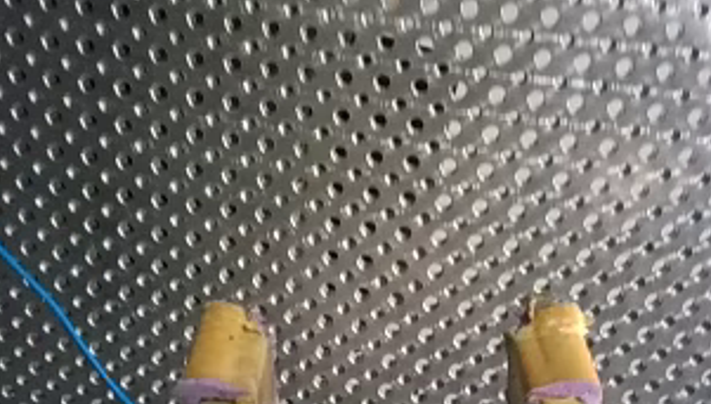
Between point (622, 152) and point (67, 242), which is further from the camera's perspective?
point (67, 242)

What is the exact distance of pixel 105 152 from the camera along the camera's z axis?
0.406m

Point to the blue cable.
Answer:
(8, 258)

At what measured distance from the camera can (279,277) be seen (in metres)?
0.411

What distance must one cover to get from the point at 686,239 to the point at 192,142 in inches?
10.67

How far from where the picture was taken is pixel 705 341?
1.263 ft

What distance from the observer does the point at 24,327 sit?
44.6 centimetres

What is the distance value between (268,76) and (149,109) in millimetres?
69

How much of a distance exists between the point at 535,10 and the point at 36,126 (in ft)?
0.908

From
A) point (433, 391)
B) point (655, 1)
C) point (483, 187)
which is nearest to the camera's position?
point (655, 1)

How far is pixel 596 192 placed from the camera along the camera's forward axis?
372 mm

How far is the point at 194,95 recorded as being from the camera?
1.286ft

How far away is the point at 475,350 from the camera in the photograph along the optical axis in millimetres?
407

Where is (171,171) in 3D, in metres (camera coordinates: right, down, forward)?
(-0.103, -0.017, 0.403)

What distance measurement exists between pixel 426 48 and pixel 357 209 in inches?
3.72

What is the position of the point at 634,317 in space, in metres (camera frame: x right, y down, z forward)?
(0.155, 0.064, 0.389)

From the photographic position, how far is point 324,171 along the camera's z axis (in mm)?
394
